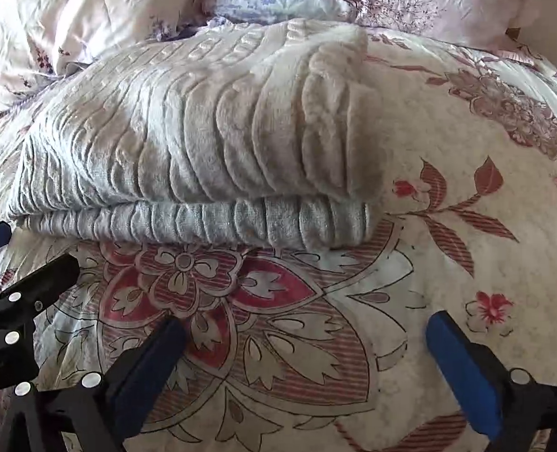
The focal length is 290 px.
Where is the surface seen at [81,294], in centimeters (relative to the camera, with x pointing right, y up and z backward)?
(-9.9, -3.3, -11.8)

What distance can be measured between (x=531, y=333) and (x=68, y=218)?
0.775ft

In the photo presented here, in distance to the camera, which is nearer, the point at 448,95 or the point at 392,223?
the point at 392,223

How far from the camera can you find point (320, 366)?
95 mm

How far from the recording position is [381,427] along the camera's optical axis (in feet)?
0.265

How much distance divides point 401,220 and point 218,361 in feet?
0.321

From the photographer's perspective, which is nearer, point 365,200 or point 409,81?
point 365,200

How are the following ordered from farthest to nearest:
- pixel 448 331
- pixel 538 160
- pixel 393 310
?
pixel 538 160 → pixel 393 310 → pixel 448 331

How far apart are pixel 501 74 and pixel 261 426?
1.246 ft

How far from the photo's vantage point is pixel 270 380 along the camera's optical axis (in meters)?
0.094

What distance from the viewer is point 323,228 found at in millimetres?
101

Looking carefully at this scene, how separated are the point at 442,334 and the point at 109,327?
0.442 ft

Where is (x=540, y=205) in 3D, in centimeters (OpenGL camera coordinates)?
(15.9, 1.4, -12.4)

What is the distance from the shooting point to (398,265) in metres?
0.112

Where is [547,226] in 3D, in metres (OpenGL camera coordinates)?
(0.156, 0.002, -0.116)

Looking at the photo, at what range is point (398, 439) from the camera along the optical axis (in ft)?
0.252

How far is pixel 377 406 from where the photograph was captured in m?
0.085

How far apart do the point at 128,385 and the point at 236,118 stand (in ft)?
0.276

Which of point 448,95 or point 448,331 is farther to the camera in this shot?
point 448,95

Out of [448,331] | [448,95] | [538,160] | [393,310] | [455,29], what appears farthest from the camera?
[455,29]

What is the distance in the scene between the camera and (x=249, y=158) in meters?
0.083

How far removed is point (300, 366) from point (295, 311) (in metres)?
0.021

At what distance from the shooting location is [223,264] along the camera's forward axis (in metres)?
0.120
